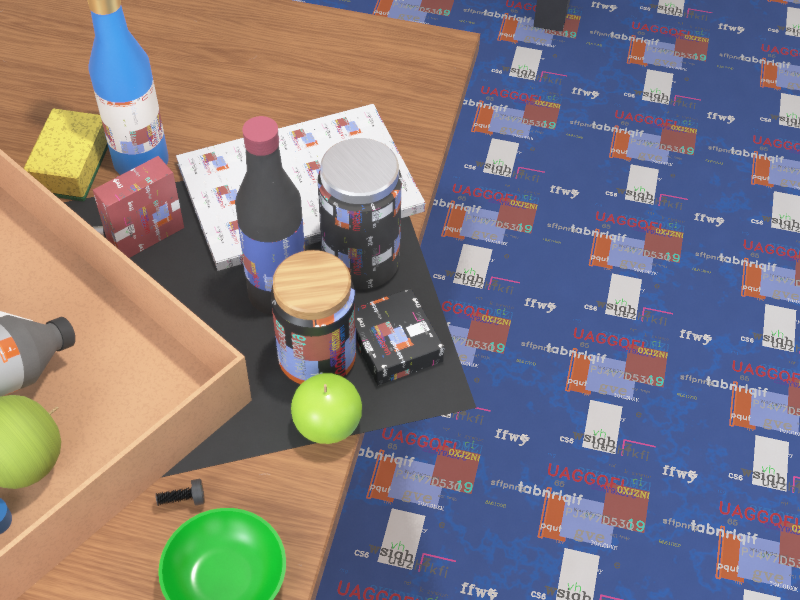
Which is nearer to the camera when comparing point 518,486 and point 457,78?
point 457,78

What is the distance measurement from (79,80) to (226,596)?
0.66 metres

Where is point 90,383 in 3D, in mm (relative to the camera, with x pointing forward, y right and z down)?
(1120, -292, 79)

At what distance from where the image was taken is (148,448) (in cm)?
101.9

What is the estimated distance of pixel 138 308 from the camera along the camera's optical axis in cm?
117.2

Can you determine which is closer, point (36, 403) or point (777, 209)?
point (36, 403)

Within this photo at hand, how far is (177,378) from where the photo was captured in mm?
1125

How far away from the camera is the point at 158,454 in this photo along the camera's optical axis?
1.04 m

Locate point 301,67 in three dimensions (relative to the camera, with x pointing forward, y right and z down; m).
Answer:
(1.382, -0.115, -0.271)

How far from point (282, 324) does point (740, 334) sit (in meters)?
1.12

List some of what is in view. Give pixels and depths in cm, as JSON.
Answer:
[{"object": "box", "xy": [396, 337], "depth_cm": 112.9}, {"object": "sponge", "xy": [68, 153], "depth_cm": 124.2}]

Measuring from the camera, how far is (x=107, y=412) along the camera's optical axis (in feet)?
3.61

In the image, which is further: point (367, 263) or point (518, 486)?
point (518, 486)

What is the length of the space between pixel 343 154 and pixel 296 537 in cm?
35.1

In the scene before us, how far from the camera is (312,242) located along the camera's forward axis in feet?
4.02

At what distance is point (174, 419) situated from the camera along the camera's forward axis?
3.361ft

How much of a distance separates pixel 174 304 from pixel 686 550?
0.96 metres

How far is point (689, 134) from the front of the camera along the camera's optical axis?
2.22 m
